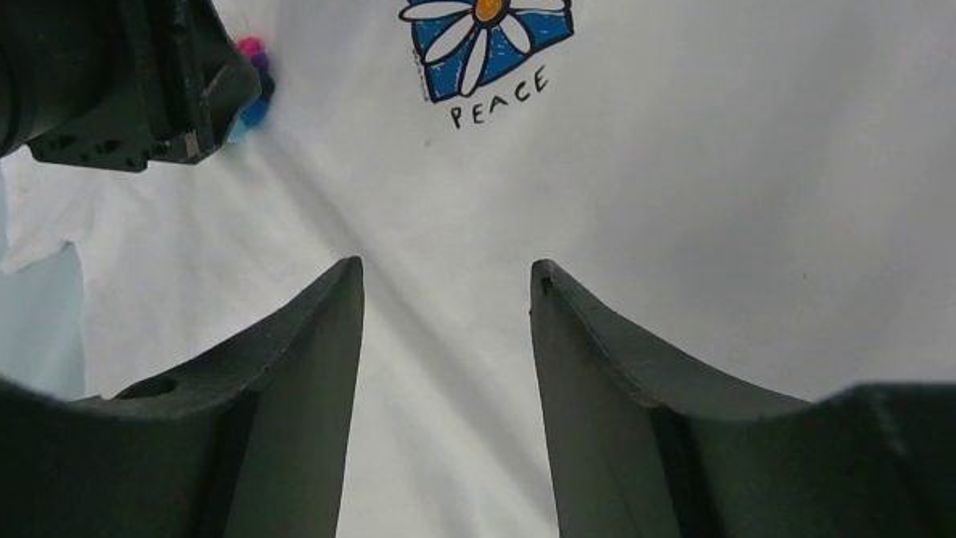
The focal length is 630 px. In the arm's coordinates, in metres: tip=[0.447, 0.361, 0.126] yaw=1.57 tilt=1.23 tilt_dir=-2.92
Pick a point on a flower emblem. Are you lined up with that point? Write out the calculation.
Flower emblem: pixel (487, 7)
Going straight down, the gripper lands at: (591, 308)
Gap right in the image ≈ -0.036 m
Gap up in the image ≈ 0.133 m
Image right, in the arm's axes = (cos(yaw), sin(yaw)) = (cos(1.57), sin(1.57)) = (0.001, 1.000)
Image up, in the arm's axes = (-sin(yaw), cos(yaw)) = (-1.000, 0.001)
Move = gap right × image right + gap up × image up = -0.036 × (0.001, 1.000) + 0.133 × (-1.000, 0.001) = (-0.133, -0.036) m
New position = tip + move = (0.447, 0.361) + (-0.133, -0.036) = (0.314, 0.325) m
Length of the move = √((-0.133)² + (-0.036)²) = 0.138 m
Lined up (within 0.02 m)? 0.138 ≥ 0.02, so no
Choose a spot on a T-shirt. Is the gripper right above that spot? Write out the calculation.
T-shirt: pixel (638, 47)
Going straight down, the gripper lands at: (591, 308)
Gap right in the image ≈ 0.028 m
Gap up in the image ≈ 0.094 m
Image right, in the arm's axes = (cos(yaw), sin(yaw)) = (cos(1.57), sin(1.57)) = (0.001, 1.000)
Image up, in the arm's axes = (-sin(yaw), cos(yaw)) = (-1.000, 0.001)
Move = gap right × image right + gap up × image up = 0.028 × (0.001, 1.000) + 0.094 × (-1.000, 0.001) = (-0.094, 0.028) m
New position = tip + move = (0.447, 0.361) + (-0.094, 0.028) = (0.353, 0.389) m
Length of the move = √((-0.094)² + 0.028²) = 0.098 m
Lined up (within 0.02 m)? 0.098 ≥ 0.02, so no
